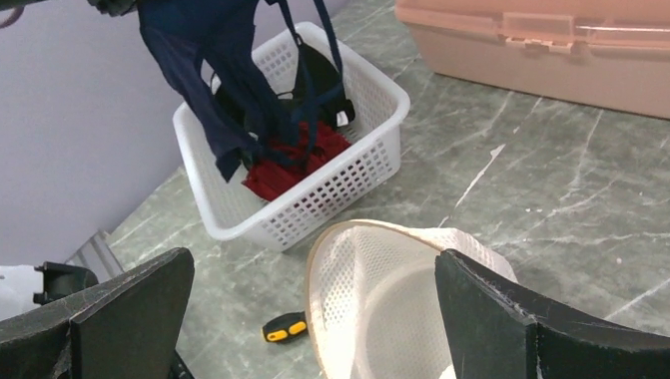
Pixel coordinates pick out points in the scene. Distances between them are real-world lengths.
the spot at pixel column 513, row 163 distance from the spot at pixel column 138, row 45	601 mm
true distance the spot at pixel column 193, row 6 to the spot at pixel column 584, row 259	426 mm
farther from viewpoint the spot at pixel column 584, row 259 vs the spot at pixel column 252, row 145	the spot at pixel column 252, row 145
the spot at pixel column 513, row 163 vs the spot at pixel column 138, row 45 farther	the spot at pixel column 138, row 45
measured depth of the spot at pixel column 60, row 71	648 mm
